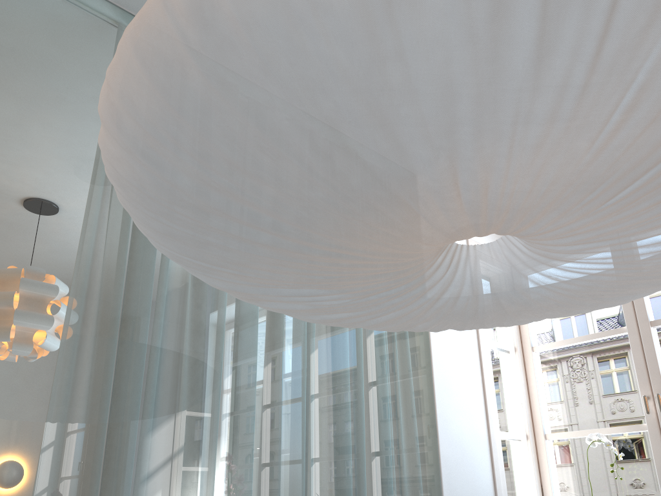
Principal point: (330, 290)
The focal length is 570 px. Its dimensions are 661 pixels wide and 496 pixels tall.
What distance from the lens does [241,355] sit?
2.10 metres

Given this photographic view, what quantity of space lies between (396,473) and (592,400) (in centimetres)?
6264

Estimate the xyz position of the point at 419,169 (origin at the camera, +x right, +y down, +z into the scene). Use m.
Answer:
(0.12, -0.17, 0.80)

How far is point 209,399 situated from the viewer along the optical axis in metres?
1.96

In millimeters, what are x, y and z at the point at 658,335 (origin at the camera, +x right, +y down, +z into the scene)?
(31504, 4275, 54788)

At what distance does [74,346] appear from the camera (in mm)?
1696

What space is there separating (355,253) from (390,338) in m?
1.74

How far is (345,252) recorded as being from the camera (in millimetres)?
1028

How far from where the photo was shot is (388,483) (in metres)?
2.45

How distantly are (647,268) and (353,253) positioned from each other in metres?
0.60

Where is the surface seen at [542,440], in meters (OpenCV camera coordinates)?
(1.25, 0.88, 3.36)

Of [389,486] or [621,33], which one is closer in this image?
[621,33]

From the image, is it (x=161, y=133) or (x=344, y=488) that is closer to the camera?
(x=161, y=133)

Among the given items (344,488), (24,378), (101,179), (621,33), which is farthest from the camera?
(344,488)

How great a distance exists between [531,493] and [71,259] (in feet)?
67.4

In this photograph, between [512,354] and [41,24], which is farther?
[512,354]

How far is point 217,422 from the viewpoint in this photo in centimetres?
196

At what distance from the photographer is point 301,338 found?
7.65ft

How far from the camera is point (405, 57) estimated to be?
0.65 m

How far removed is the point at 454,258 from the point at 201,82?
68 cm

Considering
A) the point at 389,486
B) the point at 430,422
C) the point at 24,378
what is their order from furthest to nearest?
1. the point at 430,422
2. the point at 389,486
3. the point at 24,378

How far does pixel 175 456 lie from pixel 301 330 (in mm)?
744

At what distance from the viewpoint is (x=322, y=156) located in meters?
0.79
